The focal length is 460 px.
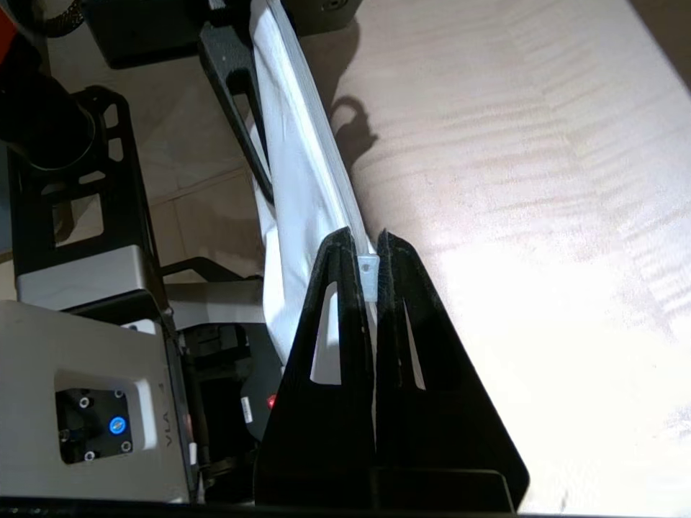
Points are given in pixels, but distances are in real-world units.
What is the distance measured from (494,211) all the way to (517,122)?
6.4cm

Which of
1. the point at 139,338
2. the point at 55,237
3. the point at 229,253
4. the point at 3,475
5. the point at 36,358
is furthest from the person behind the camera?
the point at 229,253

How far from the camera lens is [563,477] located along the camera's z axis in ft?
0.795

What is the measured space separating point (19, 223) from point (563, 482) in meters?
0.591

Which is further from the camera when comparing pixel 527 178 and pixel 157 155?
pixel 157 155

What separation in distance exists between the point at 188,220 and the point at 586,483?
1121 mm

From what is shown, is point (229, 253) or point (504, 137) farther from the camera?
point (229, 253)

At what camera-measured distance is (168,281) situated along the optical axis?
0.911m

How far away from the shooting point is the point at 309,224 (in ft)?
0.489

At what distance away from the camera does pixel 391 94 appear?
1.047ft

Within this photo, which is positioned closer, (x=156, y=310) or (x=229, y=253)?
(x=156, y=310)

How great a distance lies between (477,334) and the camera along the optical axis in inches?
10.53

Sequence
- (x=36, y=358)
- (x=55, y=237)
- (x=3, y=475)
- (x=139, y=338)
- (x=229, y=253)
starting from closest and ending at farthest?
(x=3, y=475) < (x=36, y=358) < (x=139, y=338) < (x=55, y=237) < (x=229, y=253)

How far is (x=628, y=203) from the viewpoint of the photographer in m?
0.280

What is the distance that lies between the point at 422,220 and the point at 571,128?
0.111 metres

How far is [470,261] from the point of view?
28.0 cm

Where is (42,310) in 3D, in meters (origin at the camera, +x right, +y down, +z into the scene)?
(-0.199, 0.034, 0.295)

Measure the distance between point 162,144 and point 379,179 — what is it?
3.771ft

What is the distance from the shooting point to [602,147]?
11.50 inches

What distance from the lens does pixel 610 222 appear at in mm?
278

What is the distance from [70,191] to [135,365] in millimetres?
257

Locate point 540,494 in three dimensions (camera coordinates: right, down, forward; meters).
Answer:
(0.100, 0.121, 0.241)

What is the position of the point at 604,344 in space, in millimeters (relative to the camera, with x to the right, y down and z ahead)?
(142, 47, 259)
